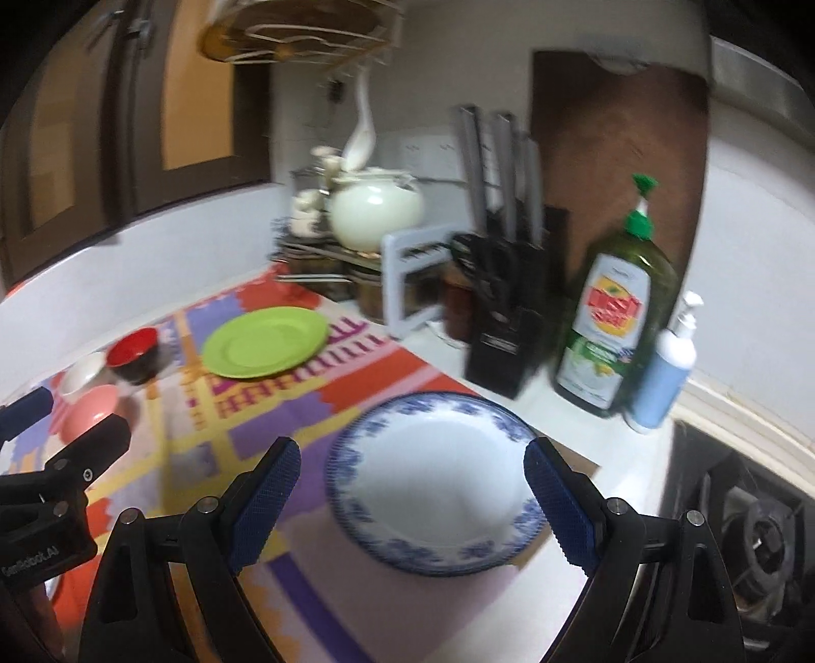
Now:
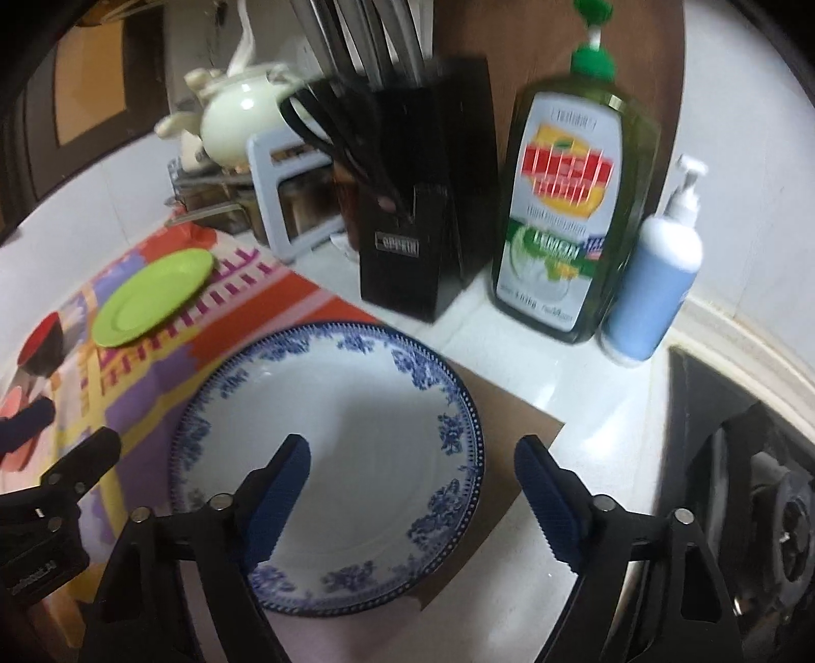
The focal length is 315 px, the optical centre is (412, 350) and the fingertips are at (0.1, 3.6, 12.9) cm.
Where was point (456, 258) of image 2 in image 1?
[533, 355]
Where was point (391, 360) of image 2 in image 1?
[492, 422]
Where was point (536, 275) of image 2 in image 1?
[586, 370]
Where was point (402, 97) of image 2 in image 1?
[525, 250]
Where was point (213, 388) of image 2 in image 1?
[359, 429]
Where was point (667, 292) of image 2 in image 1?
[670, 383]
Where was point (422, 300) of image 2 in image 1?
[509, 383]
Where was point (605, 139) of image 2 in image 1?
[638, 288]
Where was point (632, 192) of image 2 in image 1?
[653, 317]
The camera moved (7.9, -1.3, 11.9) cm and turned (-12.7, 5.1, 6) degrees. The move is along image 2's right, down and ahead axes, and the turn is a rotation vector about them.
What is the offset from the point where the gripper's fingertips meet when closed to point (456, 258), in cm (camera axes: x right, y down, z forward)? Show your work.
Match in image 1: (533, 355)
Lens distortion: too large to triangulate
Depth ≈ 25.9 cm
Right of the camera ≈ 3.7 cm
Down from the camera ≈ -7.8 cm
Offset = (right, down, depth) - fingertips = (3.7, -7.8, 25.9) - (0.1, 3.6, 12.9) = (3.6, -11.4, 13.0) cm
Between the fingers? no
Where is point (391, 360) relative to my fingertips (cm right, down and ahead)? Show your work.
Match in image 1: (492, 422)
Lens distortion: too large to triangulate
Depth ≈ 23.6 cm
Right of the camera = (x - centre x) * depth / focal length = (391 - 412) * 23.6 / 315 = -1.6 cm
Down from the camera = (y - centre y) * depth / focal length = (360 - 350) * 23.6 / 315 = 0.7 cm
Offset = (right, down, depth) - fingertips = (-1.6, 0.7, 23.6) - (0.1, 3.6, 12.9) = (-1.7, -2.9, 10.7) cm
Between the fingers? no
